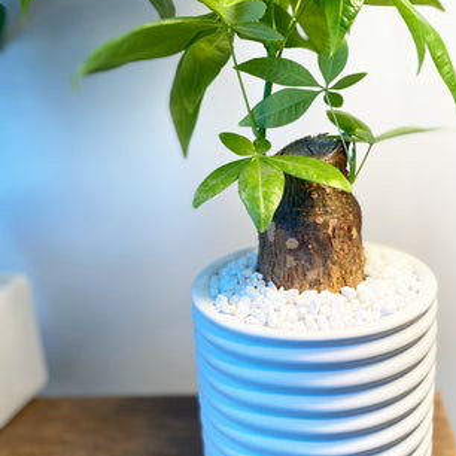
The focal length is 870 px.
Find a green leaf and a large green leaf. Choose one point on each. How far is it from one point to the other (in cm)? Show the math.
Green leaf: at (146, 43), depth ≈ 41.2 cm
Large green leaf: at (425, 38), depth ≈ 42.8 cm
Difference across the image ≈ 13.4 cm
Depth difference = 42.8 − 41.2 = 1.6 cm
Total distance = √(difference across the image² + depth difference²) = √(13.4² + 1.6²) = 13.5 cm
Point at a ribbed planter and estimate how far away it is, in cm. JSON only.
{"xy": [318, 429], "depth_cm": 46.2}
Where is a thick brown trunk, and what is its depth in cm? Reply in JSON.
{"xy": [313, 228], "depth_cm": 48.7}
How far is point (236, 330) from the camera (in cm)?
45.9
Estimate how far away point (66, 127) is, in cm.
63.7
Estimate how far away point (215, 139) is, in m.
0.63
